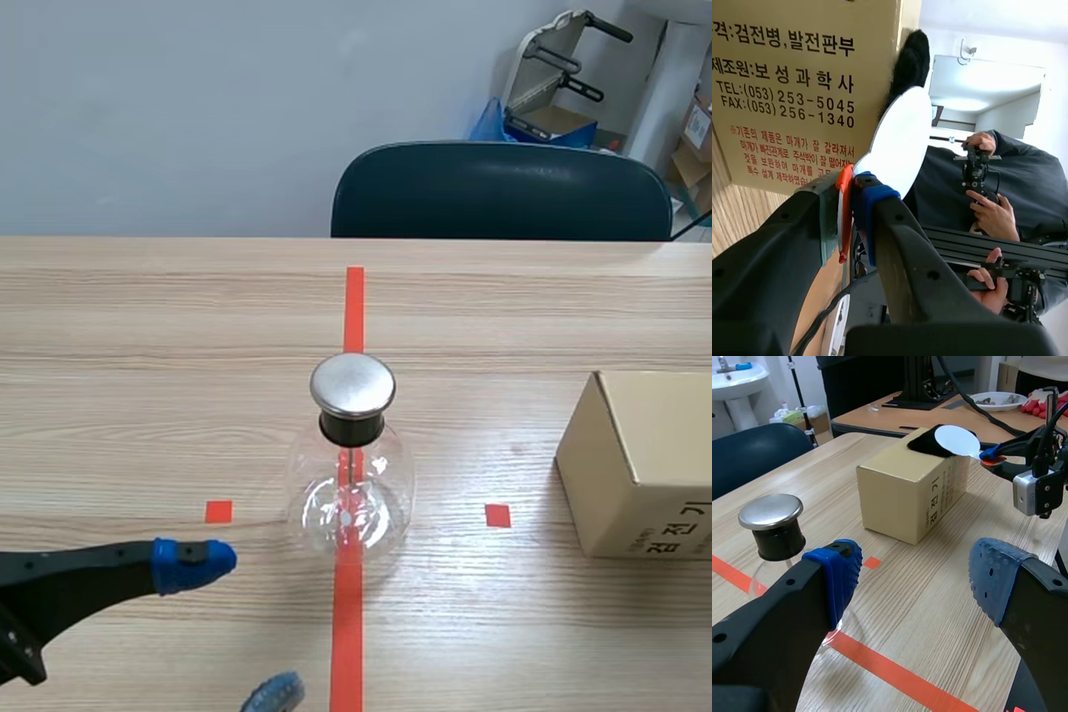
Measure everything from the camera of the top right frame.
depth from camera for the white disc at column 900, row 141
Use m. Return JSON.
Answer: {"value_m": 0.157}
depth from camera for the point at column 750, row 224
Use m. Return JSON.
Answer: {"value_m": 0.222}
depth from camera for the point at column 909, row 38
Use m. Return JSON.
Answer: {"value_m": 0.138}
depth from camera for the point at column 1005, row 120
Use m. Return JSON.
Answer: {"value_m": 2.768}
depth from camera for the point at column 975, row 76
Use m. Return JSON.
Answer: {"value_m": 2.590}
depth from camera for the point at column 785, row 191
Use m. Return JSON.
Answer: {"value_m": 0.175}
